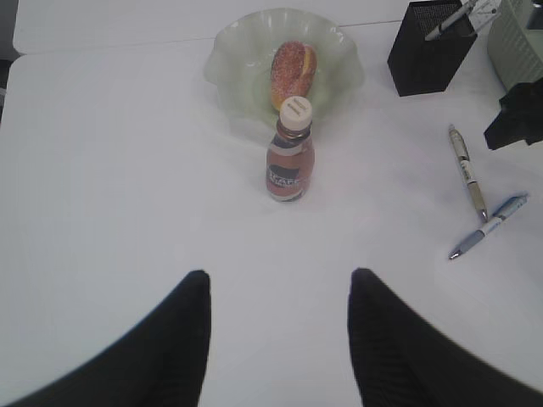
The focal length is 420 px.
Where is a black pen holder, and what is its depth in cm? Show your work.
Pixel: (428, 55)
Edge pixels: (397, 35), (462, 60)
Span in pixels = √((462 − 397)² + (60 − 35)²) = 70 px
Actual span ≈ 9.5 cm
Depth = focal length × actual span / span in pixels = 420 × 9.5 / 70 = 57.0 cm
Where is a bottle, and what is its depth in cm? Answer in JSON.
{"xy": [290, 153], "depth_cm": 45.0}
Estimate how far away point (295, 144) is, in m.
0.440
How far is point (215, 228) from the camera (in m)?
0.528
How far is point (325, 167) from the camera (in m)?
0.570
